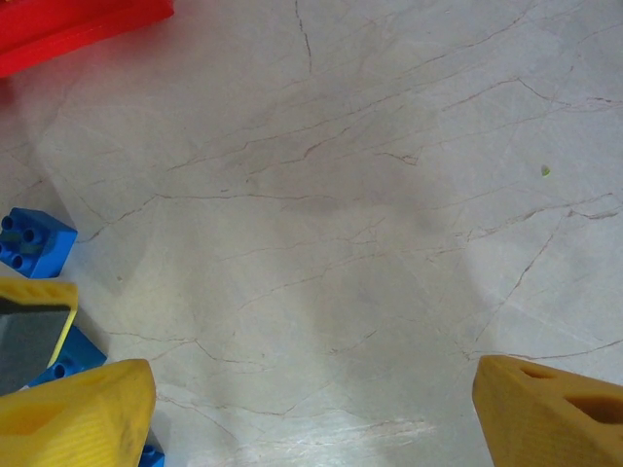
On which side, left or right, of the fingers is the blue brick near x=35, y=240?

Left.

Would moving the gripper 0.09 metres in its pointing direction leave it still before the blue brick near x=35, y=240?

Yep.

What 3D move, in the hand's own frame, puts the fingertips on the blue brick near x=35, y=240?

Left 0.153 metres / down 0.023 metres / forward 0.118 metres.

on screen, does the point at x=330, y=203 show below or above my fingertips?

Above.

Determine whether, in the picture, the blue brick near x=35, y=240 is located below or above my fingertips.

Above.

